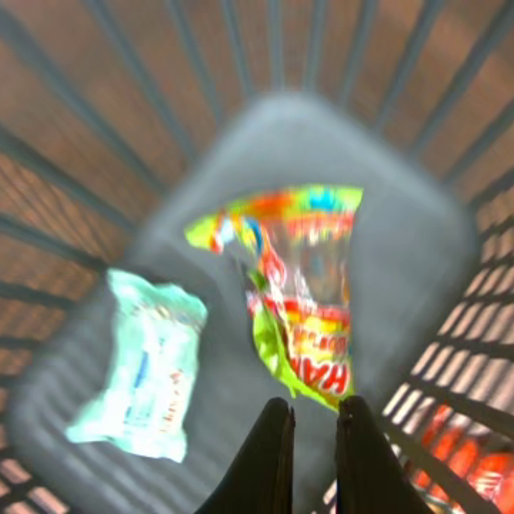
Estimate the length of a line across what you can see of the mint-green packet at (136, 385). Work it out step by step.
Real span ≈ 11.2 cm
Edge pixels: (124, 450), (157, 285)
Span in the image = √((157 - 124)² + (450 - 285)²) = 168 px
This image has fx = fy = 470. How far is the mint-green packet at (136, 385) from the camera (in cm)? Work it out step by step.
Depth = focal length × real span / span in the image = 470 × 11.2 / 168 = 31.3 cm
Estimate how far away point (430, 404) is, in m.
0.279
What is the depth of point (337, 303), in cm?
31.7
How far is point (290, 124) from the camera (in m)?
0.391
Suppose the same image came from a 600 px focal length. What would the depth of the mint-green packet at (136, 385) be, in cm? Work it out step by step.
Depth = focal length × real span / span in the image = 600 × 11.2 / 168 = 40.0 cm
